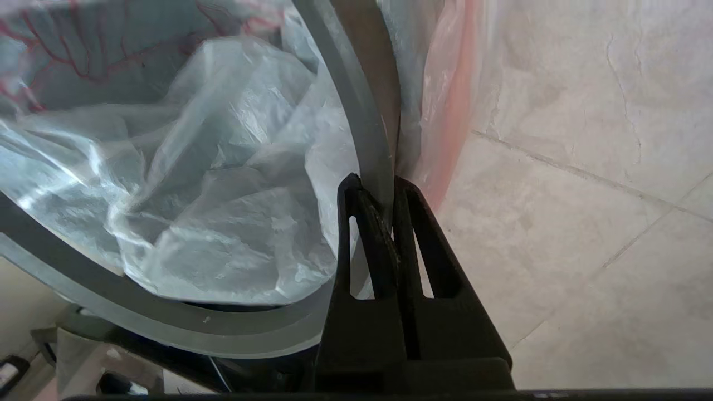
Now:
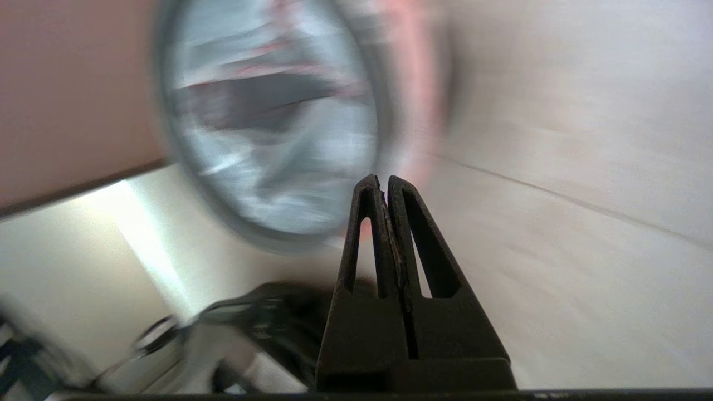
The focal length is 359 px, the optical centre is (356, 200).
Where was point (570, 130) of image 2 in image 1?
[559, 78]
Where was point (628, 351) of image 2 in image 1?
[563, 300]
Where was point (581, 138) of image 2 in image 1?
[568, 90]
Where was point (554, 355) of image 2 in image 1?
[493, 306]
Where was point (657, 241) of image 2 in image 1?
[619, 205]
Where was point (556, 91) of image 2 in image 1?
[552, 25]
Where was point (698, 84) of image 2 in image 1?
out of view
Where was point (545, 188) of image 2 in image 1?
[514, 147]
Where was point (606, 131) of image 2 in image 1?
[600, 83]
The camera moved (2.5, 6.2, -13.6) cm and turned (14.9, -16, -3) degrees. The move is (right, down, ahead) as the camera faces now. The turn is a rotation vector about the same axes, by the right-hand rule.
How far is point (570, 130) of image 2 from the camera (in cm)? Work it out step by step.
In image 1: (559, 78)
Lens distortion: small
With the camera's turn undone = (559, 78) rotated by (-14.9, 16, 3) degrees = (708, 175)
Parallax in x = 708 - 570 = 138 px
Pixels from centre = 708 - 356 = 352 px
Depth = (focal length × move right - pixels from centre × move ahead) / parallax = (359 × 2.5 - 352 × (-13.6)) / 138 = (897.5 - (-4787.2)) / 138 = 5684.7 / 138 = 41.2 cm
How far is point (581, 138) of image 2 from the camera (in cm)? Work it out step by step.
In image 1: (568, 90)
Lens distortion: small
With the camera's turn undone = (568, 90) rotated by (-14.9, 16, 3) degrees = (724, 189)
Parallax in x = 724 - 581 = 143 px
Pixels from centre = 724 - 356 = 368 px
Depth = (focal length × move right - pixels from centre × move ahead) / parallax = (359 × 2.5 - 368 × (-13.6)) / 143 = (897.5 - (-5004.8)) / 143 = 5902.3 / 143 = 41.3 cm
